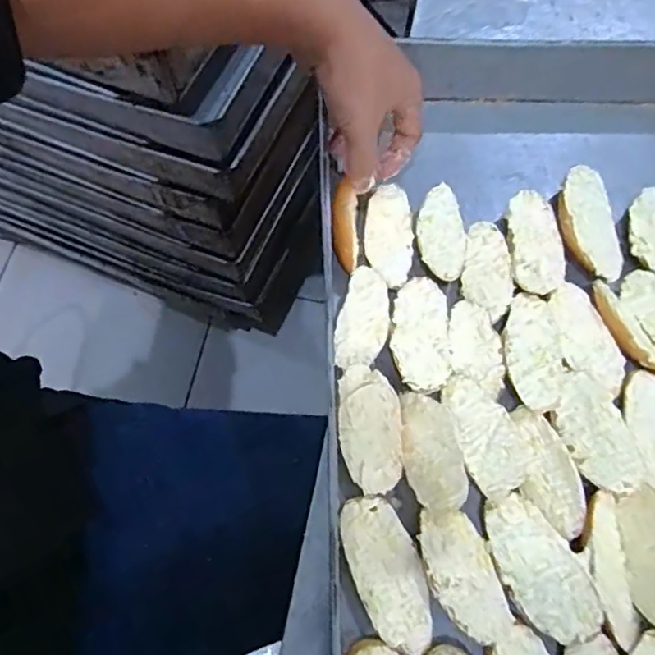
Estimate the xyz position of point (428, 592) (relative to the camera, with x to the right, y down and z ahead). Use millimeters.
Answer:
(61, 160, 363)

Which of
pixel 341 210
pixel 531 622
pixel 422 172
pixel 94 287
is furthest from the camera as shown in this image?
pixel 94 287

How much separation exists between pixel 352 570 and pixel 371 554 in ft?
0.05

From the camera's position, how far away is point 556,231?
454 mm

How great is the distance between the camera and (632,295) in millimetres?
444

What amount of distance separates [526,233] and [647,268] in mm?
92

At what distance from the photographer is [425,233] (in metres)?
0.45

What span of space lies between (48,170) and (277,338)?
0.49 m

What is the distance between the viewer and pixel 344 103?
379 millimetres

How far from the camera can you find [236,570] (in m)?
0.47

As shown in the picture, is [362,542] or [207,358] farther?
[207,358]

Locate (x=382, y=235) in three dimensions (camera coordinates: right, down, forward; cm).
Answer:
(4.1, -6.9, 44.7)

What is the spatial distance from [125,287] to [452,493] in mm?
850

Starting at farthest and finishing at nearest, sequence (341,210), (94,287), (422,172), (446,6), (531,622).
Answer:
(94,287), (446,6), (422,172), (341,210), (531,622)

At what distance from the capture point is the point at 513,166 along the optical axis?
19.55 inches

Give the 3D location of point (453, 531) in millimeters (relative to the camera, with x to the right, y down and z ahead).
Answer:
(79, 127, 374)

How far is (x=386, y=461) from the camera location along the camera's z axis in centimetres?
38.5

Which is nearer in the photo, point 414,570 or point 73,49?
point 73,49

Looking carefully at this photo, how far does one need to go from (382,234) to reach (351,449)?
6.36 inches

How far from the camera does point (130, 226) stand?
76.2cm

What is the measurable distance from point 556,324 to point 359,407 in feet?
0.51

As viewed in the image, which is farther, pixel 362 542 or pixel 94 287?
pixel 94 287

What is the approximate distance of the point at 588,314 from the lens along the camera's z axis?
43.1 cm
